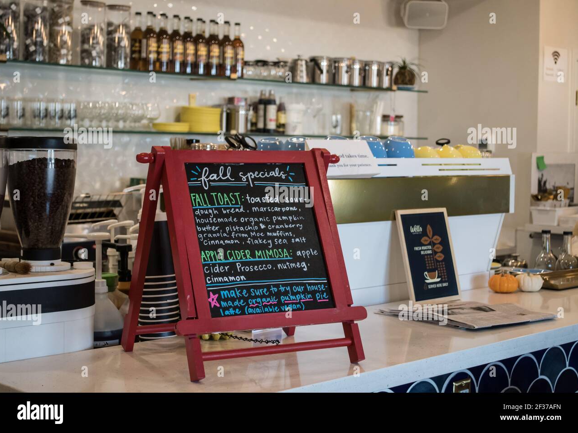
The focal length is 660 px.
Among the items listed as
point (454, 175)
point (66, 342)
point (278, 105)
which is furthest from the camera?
point (278, 105)

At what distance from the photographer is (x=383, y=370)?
154 centimetres

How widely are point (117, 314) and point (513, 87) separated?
4580mm

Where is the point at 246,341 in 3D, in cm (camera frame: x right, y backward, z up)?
(-12, -182, -35)

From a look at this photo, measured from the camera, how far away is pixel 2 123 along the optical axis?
393 cm

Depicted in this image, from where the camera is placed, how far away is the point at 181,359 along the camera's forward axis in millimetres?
1623

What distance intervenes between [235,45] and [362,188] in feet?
9.41

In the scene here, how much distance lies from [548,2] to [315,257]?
460 cm

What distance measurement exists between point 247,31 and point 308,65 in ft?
1.90

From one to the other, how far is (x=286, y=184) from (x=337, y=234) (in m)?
0.18

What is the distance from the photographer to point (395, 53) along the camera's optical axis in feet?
20.3

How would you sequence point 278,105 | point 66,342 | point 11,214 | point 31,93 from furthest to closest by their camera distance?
1. point 278,105
2. point 31,93
3. point 11,214
4. point 66,342

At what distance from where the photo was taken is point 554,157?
538 cm

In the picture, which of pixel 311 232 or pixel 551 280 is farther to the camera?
pixel 551 280

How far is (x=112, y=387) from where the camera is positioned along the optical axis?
4.60 ft

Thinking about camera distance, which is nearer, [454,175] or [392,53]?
[454,175]

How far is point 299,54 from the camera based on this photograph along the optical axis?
18.1 feet

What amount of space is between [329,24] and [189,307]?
4.68 m

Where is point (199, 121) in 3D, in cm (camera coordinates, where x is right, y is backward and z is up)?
(-65, -472, 69)

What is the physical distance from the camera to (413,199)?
2.38 m

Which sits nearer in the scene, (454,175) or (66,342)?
(66,342)

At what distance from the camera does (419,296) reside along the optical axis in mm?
2283

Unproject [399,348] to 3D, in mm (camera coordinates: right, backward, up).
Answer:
(292, -1738, -349)
